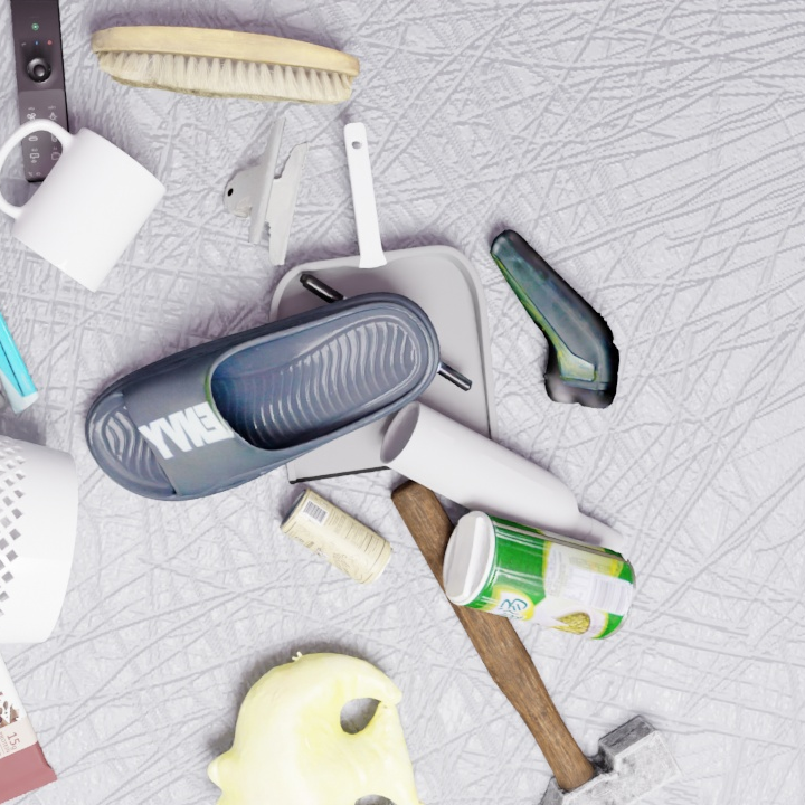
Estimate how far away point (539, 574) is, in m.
0.697
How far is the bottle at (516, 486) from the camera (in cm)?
76.1
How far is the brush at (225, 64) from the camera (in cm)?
74.1
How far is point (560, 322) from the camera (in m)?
0.741
